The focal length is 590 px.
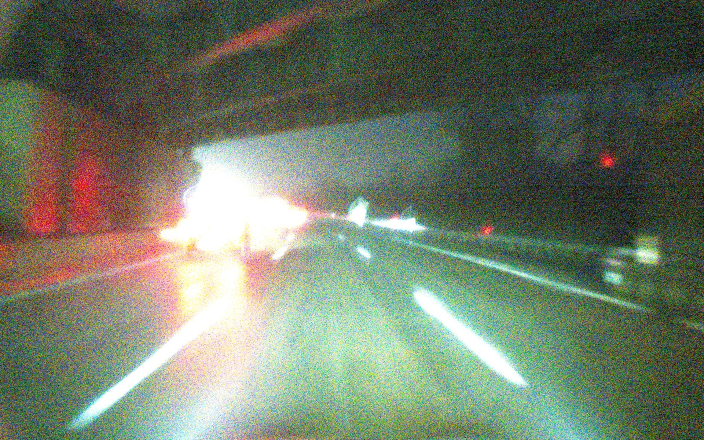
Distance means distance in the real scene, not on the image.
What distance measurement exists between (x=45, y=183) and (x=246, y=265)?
603 cm

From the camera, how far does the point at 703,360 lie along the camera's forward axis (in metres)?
6.59

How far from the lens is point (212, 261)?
1836 cm

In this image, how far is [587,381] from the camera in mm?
5529

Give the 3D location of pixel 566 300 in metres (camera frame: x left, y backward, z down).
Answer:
(-3.82, -10.81, 1.47)

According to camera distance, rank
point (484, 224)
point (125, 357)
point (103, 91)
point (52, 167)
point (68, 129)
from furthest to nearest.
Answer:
point (484, 224), point (103, 91), point (68, 129), point (52, 167), point (125, 357)

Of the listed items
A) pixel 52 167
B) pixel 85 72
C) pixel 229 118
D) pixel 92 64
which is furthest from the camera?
pixel 229 118

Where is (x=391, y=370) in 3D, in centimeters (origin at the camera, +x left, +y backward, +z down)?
(-34, -598, 148)

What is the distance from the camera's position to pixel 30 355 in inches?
252

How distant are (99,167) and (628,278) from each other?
15799 millimetres

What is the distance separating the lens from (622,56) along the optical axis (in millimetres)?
12645

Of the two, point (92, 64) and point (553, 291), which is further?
point (92, 64)

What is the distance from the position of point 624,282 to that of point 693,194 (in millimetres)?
2540

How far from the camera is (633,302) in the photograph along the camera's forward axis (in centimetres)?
1081

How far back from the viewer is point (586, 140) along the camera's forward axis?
2013 inches

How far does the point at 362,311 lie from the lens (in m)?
9.55

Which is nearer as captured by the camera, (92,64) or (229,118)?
(92,64)

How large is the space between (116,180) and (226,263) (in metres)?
5.57

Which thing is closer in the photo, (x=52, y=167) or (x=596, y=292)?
(x=596, y=292)

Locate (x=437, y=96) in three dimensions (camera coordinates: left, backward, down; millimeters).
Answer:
(-2418, -17894, -3445)

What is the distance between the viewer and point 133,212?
75.4 ft

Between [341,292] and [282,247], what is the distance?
1582cm

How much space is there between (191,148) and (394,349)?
99.0 ft
